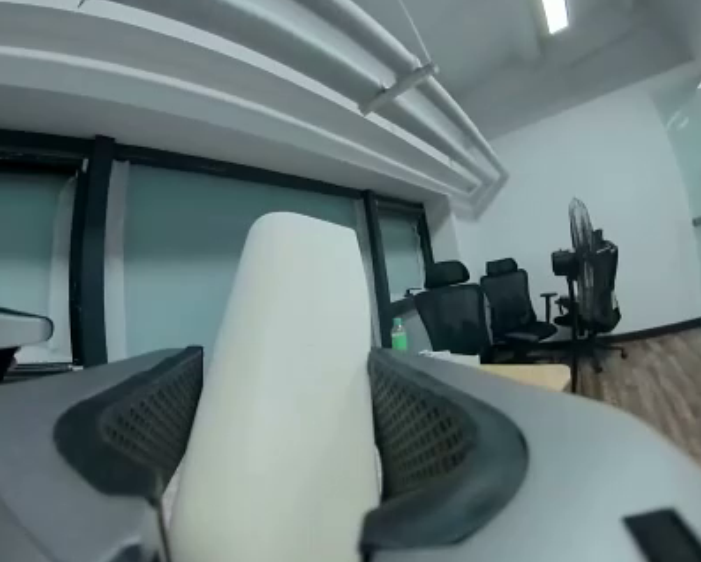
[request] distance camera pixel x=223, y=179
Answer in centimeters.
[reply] Roughly 110.7cm from the viewpoint.
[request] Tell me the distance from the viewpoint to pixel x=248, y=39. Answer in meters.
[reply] 0.587m or so.
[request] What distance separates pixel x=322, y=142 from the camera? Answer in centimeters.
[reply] It's roughly 116.5cm from the lens.
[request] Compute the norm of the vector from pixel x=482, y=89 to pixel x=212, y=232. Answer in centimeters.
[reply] I'd say 340.4cm.
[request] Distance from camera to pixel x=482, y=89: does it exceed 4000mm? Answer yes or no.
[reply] no
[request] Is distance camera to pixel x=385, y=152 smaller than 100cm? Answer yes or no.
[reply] no
